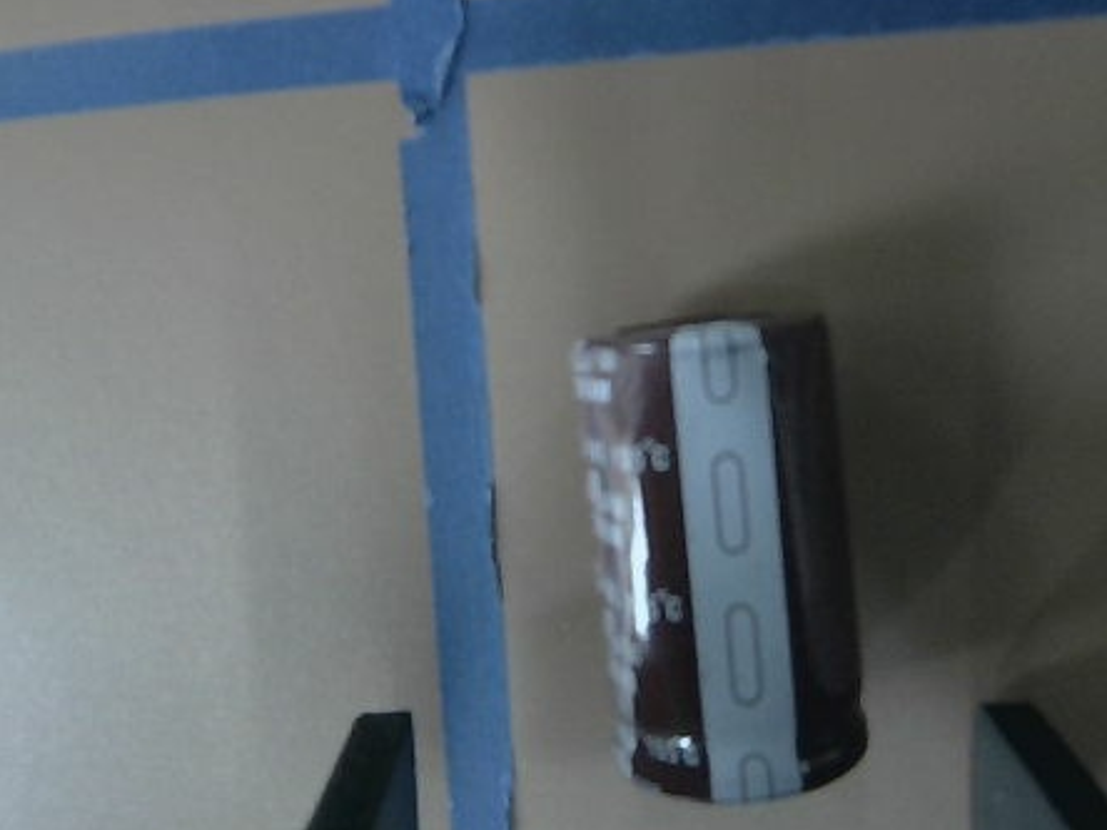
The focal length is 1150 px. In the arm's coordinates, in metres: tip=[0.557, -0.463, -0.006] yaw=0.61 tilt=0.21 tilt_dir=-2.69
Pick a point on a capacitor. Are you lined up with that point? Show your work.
Capacitor: pixel (709, 437)
Spot straight below the gripper: (686, 756)
Gap right in the image ≈ 0.007 m
Gap up in the image ≈ 0.050 m
Image right, in the arm's axes = (cos(yaw), sin(yaw)) = (cos(0.61), sin(0.61)) = (0.820, 0.573)
Image up, in the arm's axes = (-sin(yaw), cos(yaw)) = (-0.573, 0.820)
Move = gap right · image right + gap up · image up = 0.007 · (0.820, 0.573) + 0.050 · (-0.573, 0.820) = (-0.023, 0.045) m
New position = tip + move = (0.557, -0.463) + (-0.023, 0.045) = (0.534, -0.418) m
Distance to move = √((-0.023)² + 0.045²) = 0.051 m
Lined up (within 0.02 m)? 0.051 ≥ 0.02, so no
